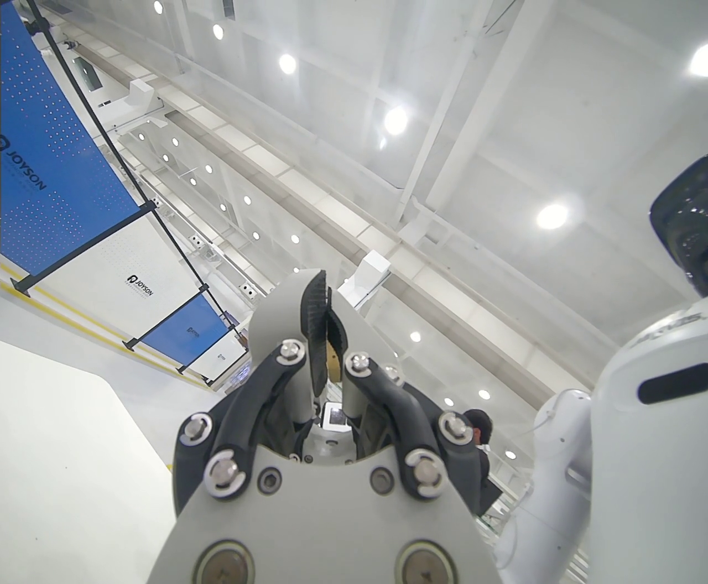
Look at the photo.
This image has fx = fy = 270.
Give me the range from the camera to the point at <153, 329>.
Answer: Roughly 3.2m.
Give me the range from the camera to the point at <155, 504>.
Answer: Roughly 0.4m.
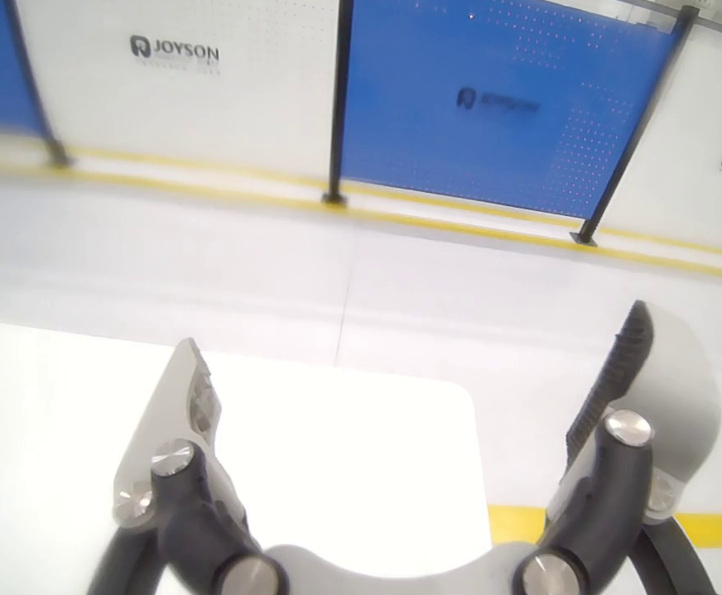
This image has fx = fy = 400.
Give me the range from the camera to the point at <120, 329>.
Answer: Roughly 1.4m.
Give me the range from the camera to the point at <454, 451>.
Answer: Roughly 0.4m.
